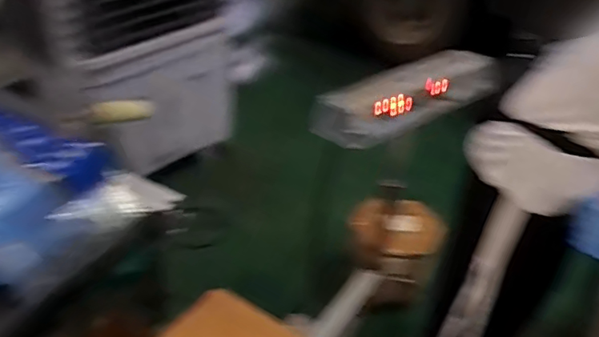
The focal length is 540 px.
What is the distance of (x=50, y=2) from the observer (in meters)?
1.442

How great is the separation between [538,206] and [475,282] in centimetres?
22.8

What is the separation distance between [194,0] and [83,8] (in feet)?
1.661

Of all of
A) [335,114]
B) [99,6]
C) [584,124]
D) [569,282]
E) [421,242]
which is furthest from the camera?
[421,242]

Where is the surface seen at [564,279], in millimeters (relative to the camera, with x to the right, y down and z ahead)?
(679, 285, 1349)

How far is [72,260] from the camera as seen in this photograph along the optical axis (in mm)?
732

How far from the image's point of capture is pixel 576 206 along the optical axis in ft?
3.290

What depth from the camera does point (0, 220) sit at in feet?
2.134

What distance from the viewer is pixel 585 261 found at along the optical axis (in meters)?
1.309

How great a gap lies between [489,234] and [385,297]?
2.211 feet

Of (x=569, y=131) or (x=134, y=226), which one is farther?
(x=569, y=131)

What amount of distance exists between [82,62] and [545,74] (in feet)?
3.903

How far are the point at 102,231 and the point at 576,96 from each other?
80.2 centimetres

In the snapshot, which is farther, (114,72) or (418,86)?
(114,72)

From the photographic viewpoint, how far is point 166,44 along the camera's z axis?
6.117 feet

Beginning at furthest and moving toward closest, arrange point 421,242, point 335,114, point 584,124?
1. point 421,242
2. point 584,124
3. point 335,114

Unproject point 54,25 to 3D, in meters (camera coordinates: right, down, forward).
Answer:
(-0.635, -0.373, 1.468)

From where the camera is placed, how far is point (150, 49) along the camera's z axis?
1.803 m

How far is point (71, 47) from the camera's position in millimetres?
1486

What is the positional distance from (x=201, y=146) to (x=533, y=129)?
4.732 ft

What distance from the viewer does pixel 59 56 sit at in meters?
1.486

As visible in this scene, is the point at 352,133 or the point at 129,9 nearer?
the point at 352,133

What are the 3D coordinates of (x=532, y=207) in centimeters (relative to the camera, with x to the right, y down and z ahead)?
(44.7, 7.5, 101.6)
